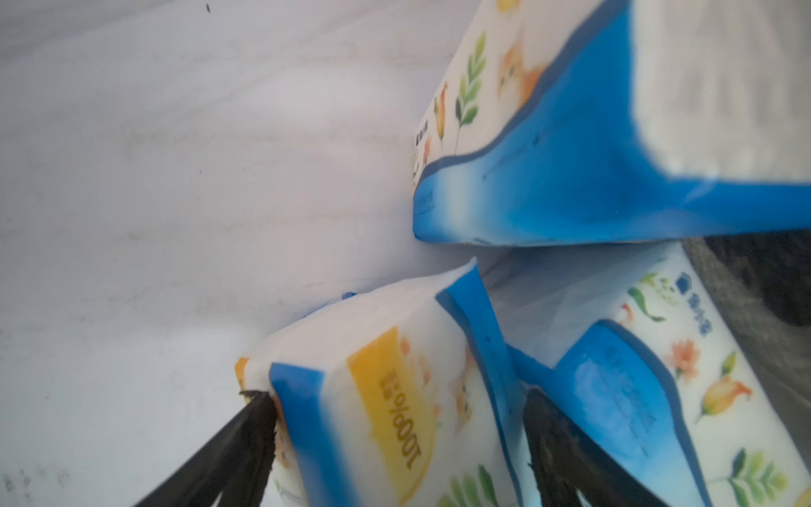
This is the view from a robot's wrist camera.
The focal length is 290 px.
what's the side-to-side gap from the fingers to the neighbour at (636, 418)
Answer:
Right by 6.8 cm.
